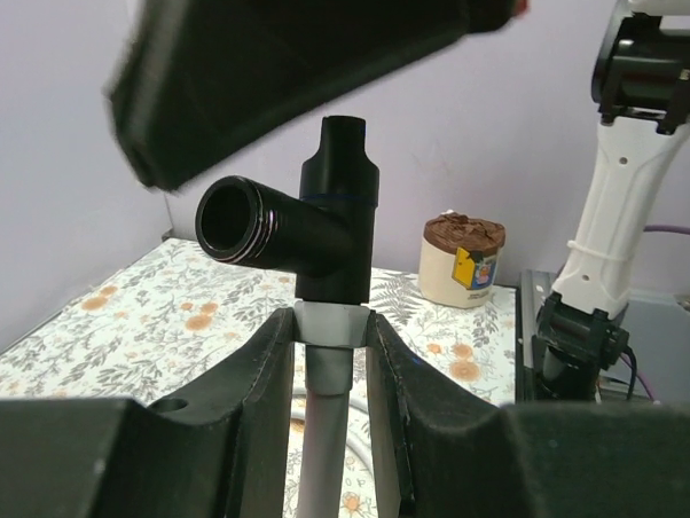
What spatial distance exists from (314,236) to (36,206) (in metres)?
0.740

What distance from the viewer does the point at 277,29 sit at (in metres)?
0.084

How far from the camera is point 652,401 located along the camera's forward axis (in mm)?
542

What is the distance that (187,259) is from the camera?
0.882m

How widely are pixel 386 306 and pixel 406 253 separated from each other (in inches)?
6.36

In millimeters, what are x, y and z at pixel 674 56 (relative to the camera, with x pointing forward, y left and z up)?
(358, -259, 159)

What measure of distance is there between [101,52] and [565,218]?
32.97 inches

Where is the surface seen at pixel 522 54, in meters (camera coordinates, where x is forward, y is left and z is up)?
(0.657, -0.257, 0.296)

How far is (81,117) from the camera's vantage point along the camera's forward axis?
2.441 feet

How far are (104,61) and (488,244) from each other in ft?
2.355

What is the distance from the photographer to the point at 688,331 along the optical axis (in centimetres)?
66.7

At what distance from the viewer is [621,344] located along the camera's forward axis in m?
0.480

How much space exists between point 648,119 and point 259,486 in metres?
0.443

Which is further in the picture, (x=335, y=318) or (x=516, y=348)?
(x=516, y=348)

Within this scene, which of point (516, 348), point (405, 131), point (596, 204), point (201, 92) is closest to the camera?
point (201, 92)

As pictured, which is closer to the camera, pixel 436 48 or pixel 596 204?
pixel 436 48

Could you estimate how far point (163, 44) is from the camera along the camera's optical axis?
0.073 meters

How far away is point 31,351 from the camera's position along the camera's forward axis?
25.16 inches

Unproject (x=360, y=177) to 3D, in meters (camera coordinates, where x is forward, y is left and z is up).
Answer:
(0.140, -0.005, 0.025)

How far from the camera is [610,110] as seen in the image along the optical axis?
0.393m

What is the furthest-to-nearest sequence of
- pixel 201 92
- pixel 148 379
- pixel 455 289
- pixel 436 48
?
pixel 455 289 → pixel 148 379 → pixel 436 48 → pixel 201 92

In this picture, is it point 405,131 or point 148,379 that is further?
point 405,131

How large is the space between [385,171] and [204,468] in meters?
0.772
